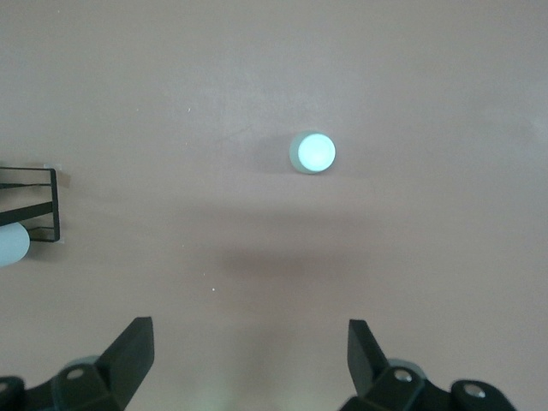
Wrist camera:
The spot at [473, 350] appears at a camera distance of 26.0 in.
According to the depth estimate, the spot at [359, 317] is 25.3 in from the camera.
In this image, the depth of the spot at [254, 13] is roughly 21.4 in.
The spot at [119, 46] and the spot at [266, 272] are 18.4 in apart.
